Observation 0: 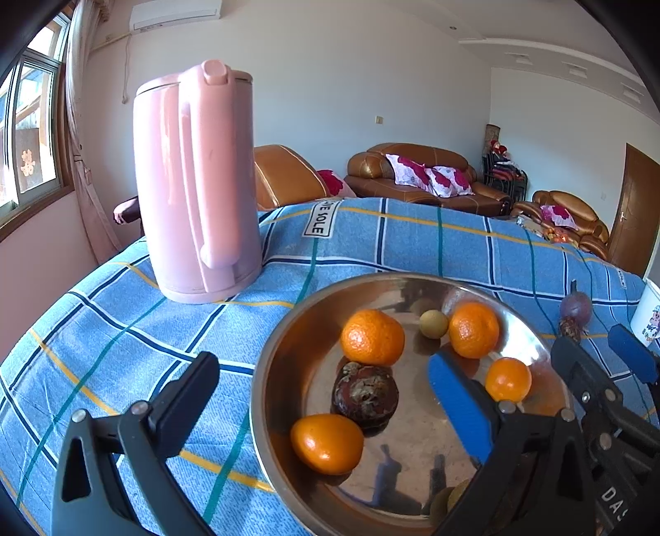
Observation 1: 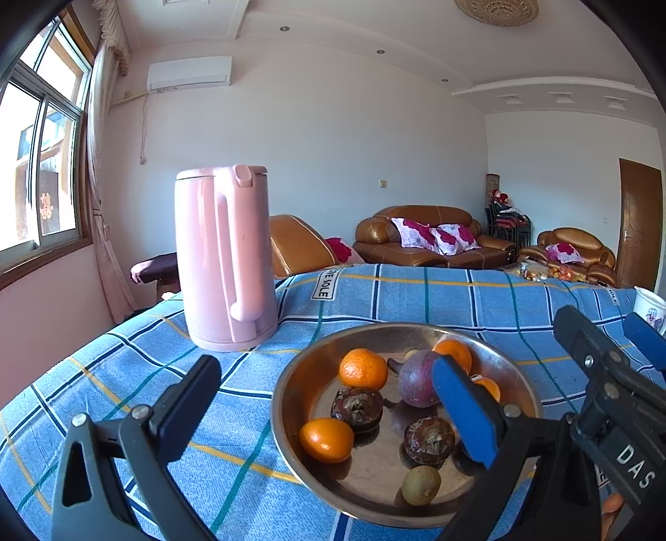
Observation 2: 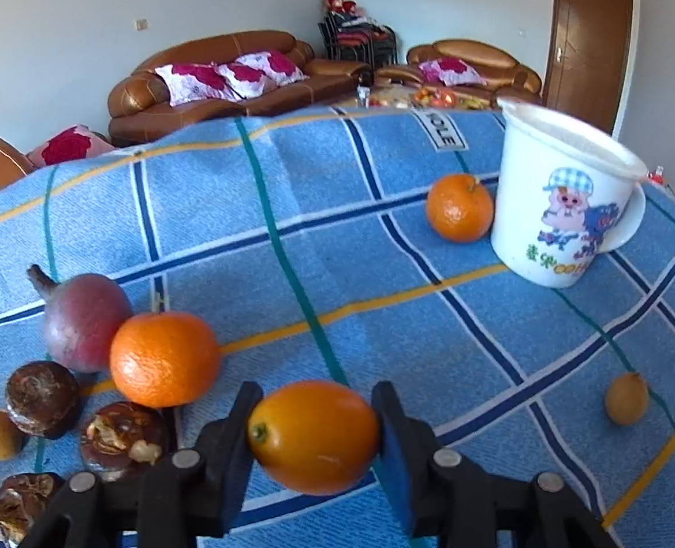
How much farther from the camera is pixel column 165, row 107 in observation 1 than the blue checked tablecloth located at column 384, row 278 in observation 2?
1.35 m

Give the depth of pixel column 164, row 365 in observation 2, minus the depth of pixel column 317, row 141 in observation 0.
-2.09 m

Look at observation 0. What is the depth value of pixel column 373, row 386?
0.14 m

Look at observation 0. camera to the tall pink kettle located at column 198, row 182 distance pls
0.14 m

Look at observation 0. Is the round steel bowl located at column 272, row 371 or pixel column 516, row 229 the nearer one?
the round steel bowl located at column 272, row 371

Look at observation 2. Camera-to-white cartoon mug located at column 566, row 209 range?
0.16 m

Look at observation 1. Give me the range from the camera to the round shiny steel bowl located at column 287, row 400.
0.19 m

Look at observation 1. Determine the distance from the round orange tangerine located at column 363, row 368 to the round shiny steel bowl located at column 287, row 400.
0.07 m

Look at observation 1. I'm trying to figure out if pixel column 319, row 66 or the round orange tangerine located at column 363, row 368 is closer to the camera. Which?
the round orange tangerine located at column 363, row 368

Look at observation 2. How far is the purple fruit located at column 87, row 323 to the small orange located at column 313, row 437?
0.12 m

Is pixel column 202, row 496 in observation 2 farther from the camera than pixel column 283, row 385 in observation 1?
no

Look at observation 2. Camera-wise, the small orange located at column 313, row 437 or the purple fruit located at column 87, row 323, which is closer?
the small orange

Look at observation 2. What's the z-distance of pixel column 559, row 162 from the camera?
0.15 m

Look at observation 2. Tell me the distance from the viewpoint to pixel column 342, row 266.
0.21 m

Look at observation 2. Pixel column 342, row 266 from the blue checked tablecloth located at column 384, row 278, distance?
0.03 m

